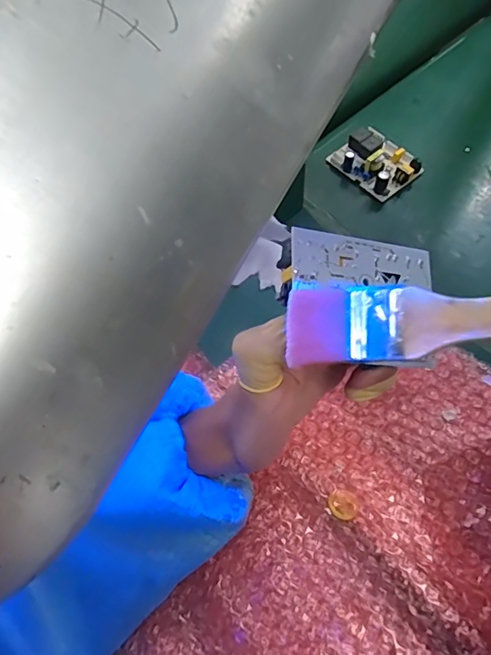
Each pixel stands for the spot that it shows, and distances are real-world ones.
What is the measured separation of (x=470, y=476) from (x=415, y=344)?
0.619 feet

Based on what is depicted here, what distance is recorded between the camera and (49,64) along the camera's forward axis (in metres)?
0.113

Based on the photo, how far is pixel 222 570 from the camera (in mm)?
316

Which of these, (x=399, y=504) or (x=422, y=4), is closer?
(x=399, y=504)

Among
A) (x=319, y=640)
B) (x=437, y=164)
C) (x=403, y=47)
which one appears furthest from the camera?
(x=403, y=47)

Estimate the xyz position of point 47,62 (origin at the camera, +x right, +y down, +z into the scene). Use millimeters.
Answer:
(-47, -63, 113)

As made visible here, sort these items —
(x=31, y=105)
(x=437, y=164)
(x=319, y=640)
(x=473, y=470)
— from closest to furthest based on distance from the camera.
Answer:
(x=31, y=105), (x=319, y=640), (x=473, y=470), (x=437, y=164)

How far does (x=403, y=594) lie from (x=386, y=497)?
58 mm

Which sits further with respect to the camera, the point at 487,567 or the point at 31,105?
the point at 487,567

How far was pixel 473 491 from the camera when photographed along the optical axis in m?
0.319

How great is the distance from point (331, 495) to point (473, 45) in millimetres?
589

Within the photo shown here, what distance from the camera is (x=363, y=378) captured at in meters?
0.244

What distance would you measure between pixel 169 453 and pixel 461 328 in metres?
0.155

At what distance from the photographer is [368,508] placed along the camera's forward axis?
0.318 m

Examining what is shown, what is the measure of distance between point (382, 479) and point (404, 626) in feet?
0.283

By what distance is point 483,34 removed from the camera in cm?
60.4

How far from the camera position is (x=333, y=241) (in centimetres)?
22.8

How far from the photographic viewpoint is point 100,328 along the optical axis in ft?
0.357

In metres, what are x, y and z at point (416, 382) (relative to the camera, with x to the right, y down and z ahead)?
(0.128, 0.041, 0.355)

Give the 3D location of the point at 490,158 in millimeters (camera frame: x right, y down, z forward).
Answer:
(259, -179, 500)

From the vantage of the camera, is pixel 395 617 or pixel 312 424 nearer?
pixel 395 617

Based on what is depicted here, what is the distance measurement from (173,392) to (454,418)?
0.665ft

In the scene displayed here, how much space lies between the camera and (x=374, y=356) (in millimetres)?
188
